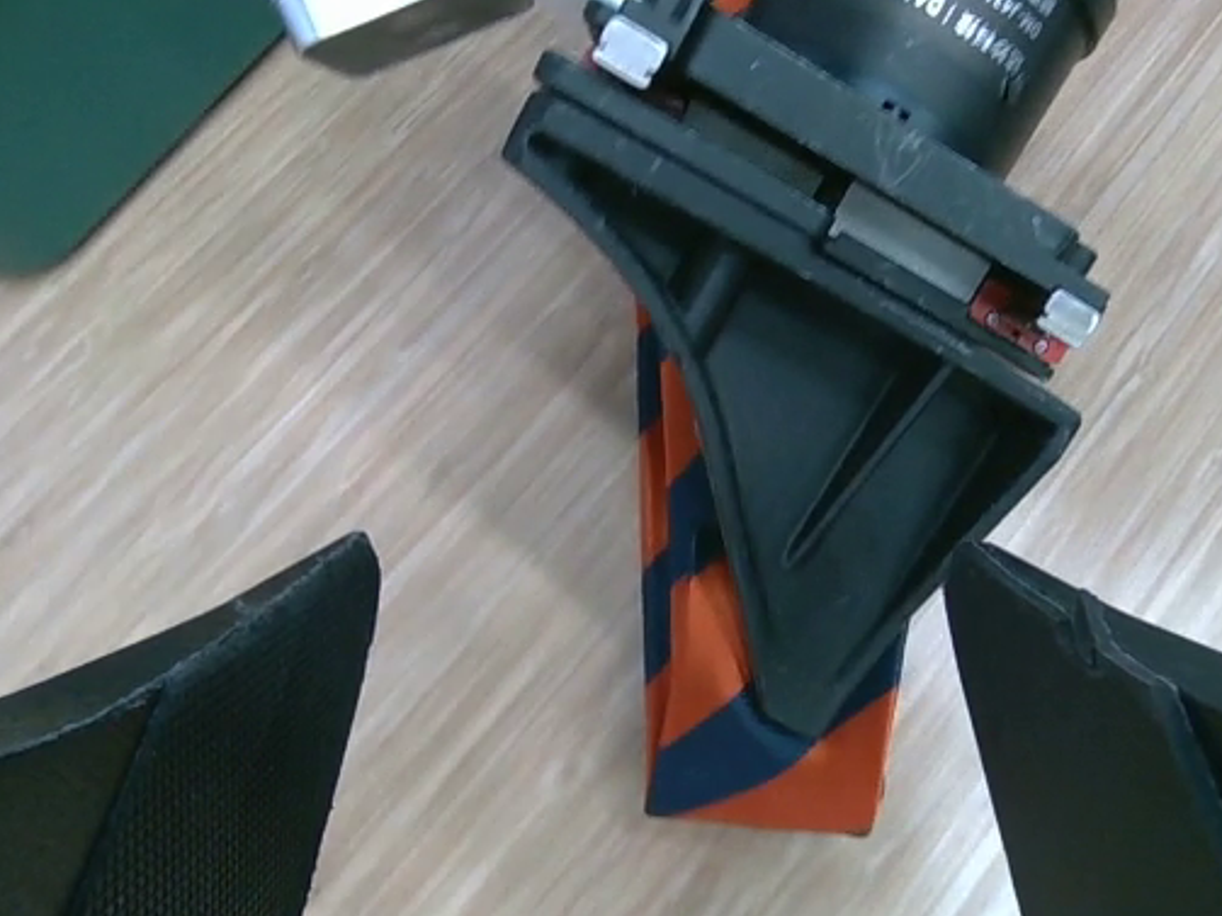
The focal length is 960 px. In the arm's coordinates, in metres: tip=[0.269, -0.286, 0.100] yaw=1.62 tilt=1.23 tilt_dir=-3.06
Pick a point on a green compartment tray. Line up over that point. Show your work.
Green compartment tray: pixel (93, 8)
Spot straight below the gripper: (690, 609)
Offset right in the picture ≈ -0.143 m
Offset up in the picture ≈ 0.146 m
Picture right, in the arm's axes = (cos(yaw), sin(yaw)) = (cos(1.62), sin(1.62)) = (-0.049, 0.999)
Picture up, in the arm's axes = (-sin(yaw), cos(yaw)) = (-0.999, -0.049)
Move = offset right × picture right + offset up × picture up = -0.143 × (-0.049, 0.999) + 0.146 × (-0.999, -0.049) = (-0.139, -0.150) m
Goal = tip + move = (0.269, -0.286) + (-0.139, -0.150) = (0.130, -0.436) m
Length of the move = √((-0.139)² + (-0.150)²) = 0.205 m
Lined up already (within 0.02 m)? 0.205 ≥ 0.02, so no
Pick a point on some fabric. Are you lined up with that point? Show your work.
Fabric: pixel (725, 766)
Spot straight below the gripper: (690, 609)
Offset right in the picture ≈ 0.006 m
Offset up in the picture ≈ -0.028 m
Picture right, in the arm's axes = (cos(yaw), sin(yaw)) = (cos(1.62), sin(1.62)) = (-0.049, 0.999)
Picture up, in the arm's axes = (-sin(yaw), cos(yaw)) = (-0.999, -0.049)
Move = offset right × picture right + offset up × picture up = 0.006 × (-0.049, 0.999) + (-0.028) × (-0.999, -0.049) = (0.028, 0.007) m
Goal = tip + move = (0.269, -0.286) + (0.028, 0.007) = (0.297, -0.279) m
Length of the move = √(0.028² + 0.007²) = 0.029 m
Lined up (within 0.02 m)? 0.029 ≥ 0.02, so no
